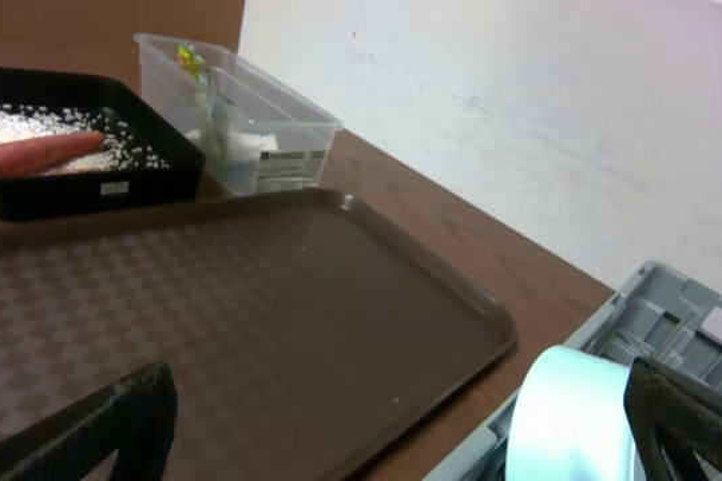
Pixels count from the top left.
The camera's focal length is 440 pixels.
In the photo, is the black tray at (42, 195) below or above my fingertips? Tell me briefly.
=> In the photo, the black tray at (42, 195) is above the fingertips.
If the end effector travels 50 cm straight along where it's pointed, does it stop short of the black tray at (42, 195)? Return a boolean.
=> False
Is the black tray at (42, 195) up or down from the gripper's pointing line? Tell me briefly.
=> Move the gripper down.
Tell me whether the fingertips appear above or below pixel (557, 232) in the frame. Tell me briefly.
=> In the frame, the fingertips are below pixel (557, 232).
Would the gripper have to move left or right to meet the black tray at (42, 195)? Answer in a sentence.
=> Relative to the gripper, the black tray at (42, 195) is on the left.
